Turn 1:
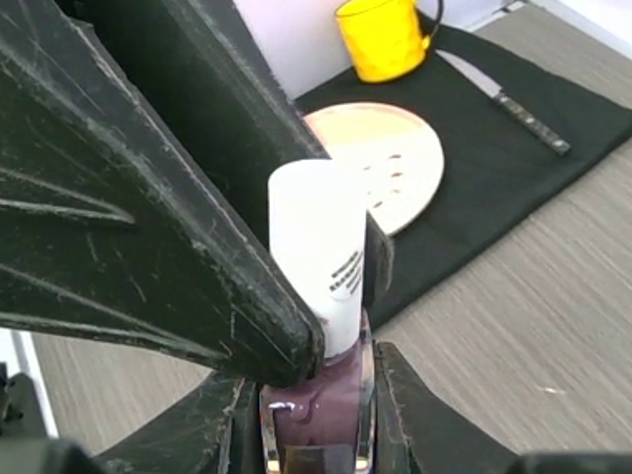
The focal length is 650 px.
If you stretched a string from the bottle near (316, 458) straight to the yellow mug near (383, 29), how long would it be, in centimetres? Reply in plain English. The distance is about 68.0 centimeters.
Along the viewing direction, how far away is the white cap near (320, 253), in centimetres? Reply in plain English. About 10.0 centimeters.
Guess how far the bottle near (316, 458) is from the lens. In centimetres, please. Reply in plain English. Looks like 11.5 centimeters.
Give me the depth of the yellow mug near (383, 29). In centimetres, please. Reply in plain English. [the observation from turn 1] Looks like 73.5 centimeters.
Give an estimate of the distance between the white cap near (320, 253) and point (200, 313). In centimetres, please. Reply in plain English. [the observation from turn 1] I get 2.3 centimeters.
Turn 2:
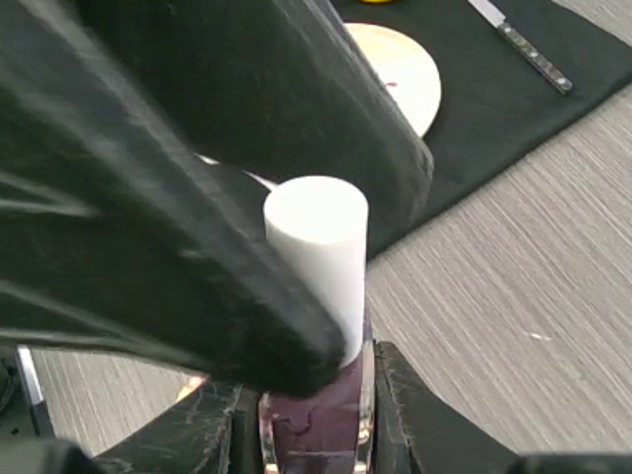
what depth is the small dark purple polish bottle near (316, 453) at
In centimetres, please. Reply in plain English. I'd say 11.3 centimeters.
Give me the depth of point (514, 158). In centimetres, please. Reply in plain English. 58.8 centimeters.
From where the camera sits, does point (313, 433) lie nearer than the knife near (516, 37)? Yes
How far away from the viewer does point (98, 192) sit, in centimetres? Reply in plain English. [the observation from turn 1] It's 10.4 centimeters away.
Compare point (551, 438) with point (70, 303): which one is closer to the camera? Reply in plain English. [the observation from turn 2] Point (70, 303) is nearer.
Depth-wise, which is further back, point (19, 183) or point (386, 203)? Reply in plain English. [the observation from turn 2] Point (386, 203) is further.
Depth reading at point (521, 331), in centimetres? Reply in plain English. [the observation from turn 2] Estimated at 50.2 centimeters.
